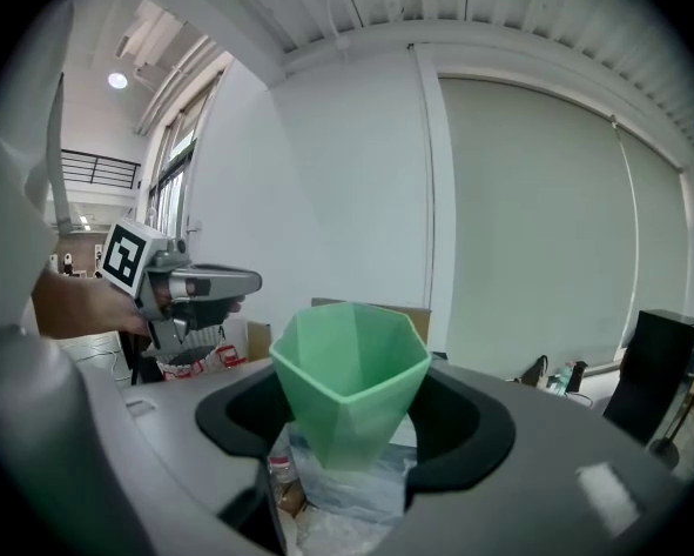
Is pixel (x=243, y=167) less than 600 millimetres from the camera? no
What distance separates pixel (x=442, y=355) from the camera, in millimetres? ~726 millimetres
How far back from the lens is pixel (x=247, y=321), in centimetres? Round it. ~121 centimetres
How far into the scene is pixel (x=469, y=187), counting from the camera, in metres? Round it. ~0.84 metres
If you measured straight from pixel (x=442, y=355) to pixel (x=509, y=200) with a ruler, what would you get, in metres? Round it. ~0.96 metres
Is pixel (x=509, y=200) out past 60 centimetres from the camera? yes
